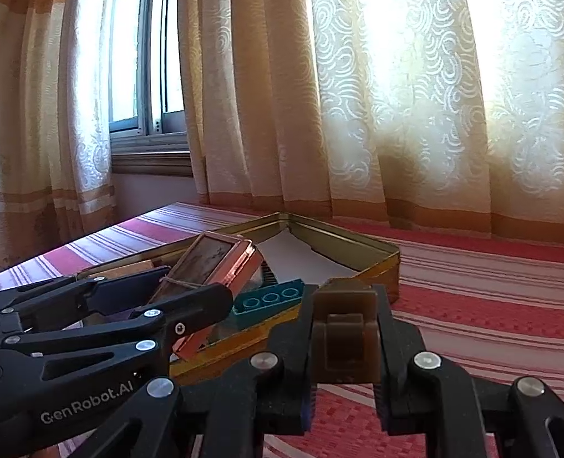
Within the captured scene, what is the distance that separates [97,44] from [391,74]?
0.879m

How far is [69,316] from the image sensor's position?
153 millimetres

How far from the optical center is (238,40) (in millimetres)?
525

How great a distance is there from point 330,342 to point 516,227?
0.452 metres

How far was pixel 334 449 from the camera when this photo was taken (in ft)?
0.563

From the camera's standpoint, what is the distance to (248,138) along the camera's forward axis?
590mm

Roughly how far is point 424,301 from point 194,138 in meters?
0.561

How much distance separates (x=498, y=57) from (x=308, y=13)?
30.1 centimetres

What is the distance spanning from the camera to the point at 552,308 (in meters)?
0.251

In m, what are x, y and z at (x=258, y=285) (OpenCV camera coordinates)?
(-0.020, 0.046, 0.277)

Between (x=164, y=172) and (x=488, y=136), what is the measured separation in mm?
756

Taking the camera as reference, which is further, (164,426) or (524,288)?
(524,288)

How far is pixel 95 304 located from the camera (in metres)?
0.162

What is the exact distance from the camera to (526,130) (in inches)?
13.80

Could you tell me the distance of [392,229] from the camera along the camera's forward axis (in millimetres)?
505

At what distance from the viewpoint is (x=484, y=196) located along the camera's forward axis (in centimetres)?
41.2

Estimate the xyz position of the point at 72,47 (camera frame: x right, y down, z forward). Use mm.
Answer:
(-638, -496, 749)

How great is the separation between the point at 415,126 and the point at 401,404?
454 mm

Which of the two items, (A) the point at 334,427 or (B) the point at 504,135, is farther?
(B) the point at 504,135

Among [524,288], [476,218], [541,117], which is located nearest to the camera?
[524,288]

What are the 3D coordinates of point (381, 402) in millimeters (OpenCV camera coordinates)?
(23, 43, 74)

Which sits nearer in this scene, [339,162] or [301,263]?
[301,263]

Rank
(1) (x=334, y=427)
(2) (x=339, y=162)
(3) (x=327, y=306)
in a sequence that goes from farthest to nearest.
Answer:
(2) (x=339, y=162) → (1) (x=334, y=427) → (3) (x=327, y=306)
